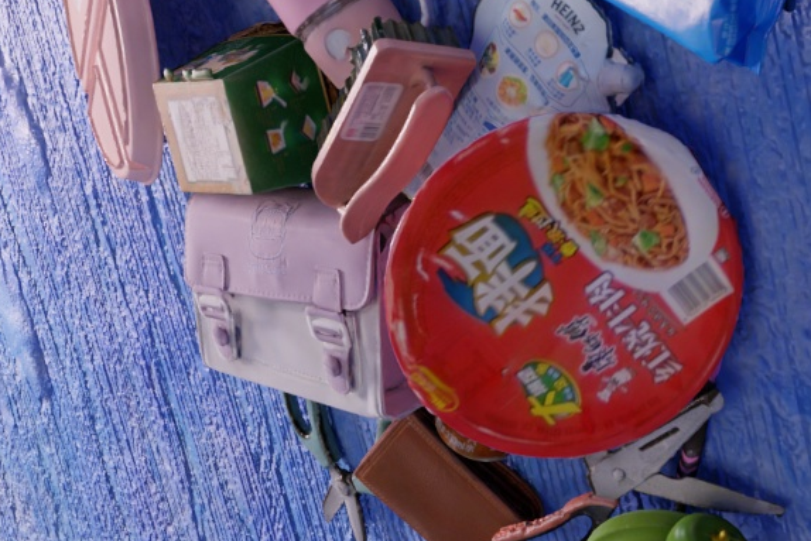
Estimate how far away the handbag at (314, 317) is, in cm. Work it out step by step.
Edges: (183, 257), (386, 257)
True size across the line of sight ≈ 14.1 cm
Size in the image = 386 - 183 = 203 px
Focal length ≈ 1300 px
Depth = focal length * true size / size in the image = 1300 * 14.1 / 203 = 90.3 cm
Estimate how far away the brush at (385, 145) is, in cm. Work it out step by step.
Edges: (448, 32), (345, 238)
True size across the line of sight ≈ 13.7 cm
Size in the image = sqrt((448 - 345)^2 + (238 - 32)^2) = 230 px
Depth = focal length * true size / size in the image = 1300 * 13.7 / 230 = 77.4 cm
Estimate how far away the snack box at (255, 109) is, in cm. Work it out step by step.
Edges: (154, 97), (336, 97)
True size across the line of sight ≈ 12.2 cm
Size in the image = 336 - 154 = 182 px
Depth = focal length * true size / size in the image = 1300 * 12.2 / 182 = 87.1 cm
